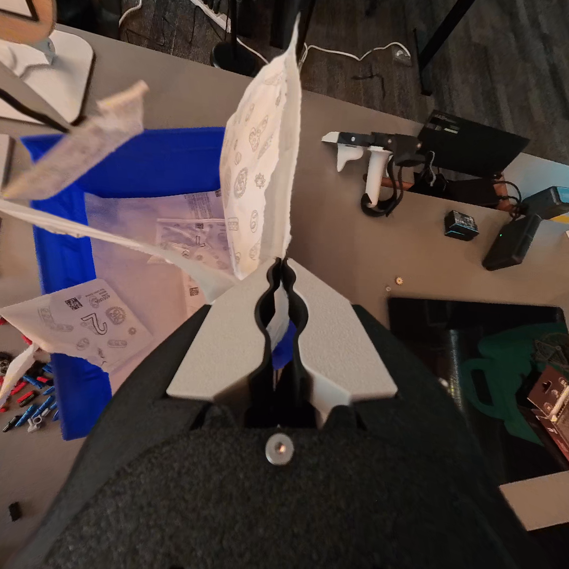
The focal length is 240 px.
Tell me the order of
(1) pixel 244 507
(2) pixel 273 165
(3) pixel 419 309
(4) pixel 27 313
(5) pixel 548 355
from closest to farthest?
(1) pixel 244 507
(2) pixel 273 165
(4) pixel 27 313
(3) pixel 419 309
(5) pixel 548 355

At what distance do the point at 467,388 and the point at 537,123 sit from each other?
2670mm

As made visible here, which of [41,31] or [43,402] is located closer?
[41,31]

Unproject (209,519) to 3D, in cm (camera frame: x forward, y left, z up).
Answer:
(4.1, 1.3, -4.0)

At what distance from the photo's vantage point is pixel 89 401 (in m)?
0.215

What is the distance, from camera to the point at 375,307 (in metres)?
0.399

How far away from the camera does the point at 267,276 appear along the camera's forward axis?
11.4 cm

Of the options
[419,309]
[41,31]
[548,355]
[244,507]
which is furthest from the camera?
[548,355]

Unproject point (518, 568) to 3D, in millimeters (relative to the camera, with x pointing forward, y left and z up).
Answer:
(38, -37, -45)

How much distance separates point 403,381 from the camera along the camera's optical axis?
0.067m

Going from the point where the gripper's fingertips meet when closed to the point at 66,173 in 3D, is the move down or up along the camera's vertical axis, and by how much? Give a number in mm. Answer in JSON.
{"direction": "up", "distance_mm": 59}

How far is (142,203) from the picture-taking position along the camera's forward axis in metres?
0.326

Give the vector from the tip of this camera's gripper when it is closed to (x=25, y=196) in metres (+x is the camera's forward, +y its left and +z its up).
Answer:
(-0.001, 0.164, 0.041)

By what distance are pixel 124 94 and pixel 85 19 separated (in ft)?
5.360

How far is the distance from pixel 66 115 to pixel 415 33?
2.462 m

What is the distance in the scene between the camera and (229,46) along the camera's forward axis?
1.243m

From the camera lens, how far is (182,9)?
1.265m

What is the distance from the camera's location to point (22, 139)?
8.96 inches

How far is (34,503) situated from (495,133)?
2.991ft

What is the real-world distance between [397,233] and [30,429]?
0.575m

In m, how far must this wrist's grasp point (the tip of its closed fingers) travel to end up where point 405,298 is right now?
0.336

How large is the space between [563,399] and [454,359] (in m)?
0.219

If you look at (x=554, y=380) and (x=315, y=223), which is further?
(x=554, y=380)

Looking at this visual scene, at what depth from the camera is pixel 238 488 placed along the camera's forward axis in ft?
0.145

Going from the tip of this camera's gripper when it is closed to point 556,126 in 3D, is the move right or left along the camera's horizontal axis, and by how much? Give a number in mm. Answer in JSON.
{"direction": "right", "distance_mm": 2208}

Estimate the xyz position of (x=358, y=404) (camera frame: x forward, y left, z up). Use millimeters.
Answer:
(62, -19, -31)

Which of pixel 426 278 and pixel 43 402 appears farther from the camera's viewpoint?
pixel 426 278
